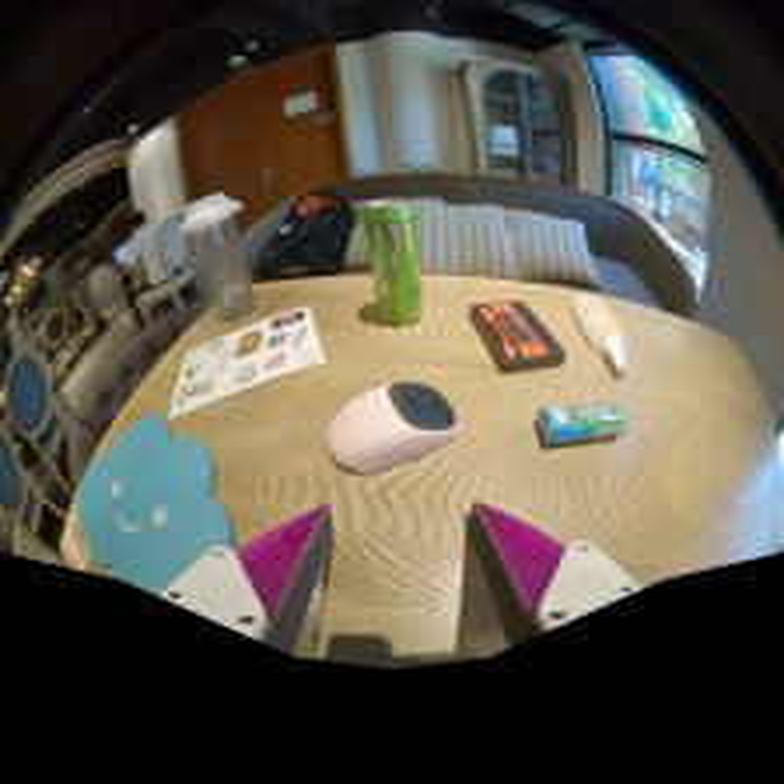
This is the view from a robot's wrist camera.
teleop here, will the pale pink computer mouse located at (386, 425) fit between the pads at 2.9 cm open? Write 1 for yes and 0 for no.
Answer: 0
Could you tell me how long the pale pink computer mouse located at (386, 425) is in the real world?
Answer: roughly 9.9 cm
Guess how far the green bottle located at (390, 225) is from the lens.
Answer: roughly 28.3 cm
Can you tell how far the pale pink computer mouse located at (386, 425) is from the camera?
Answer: roughly 22.6 cm
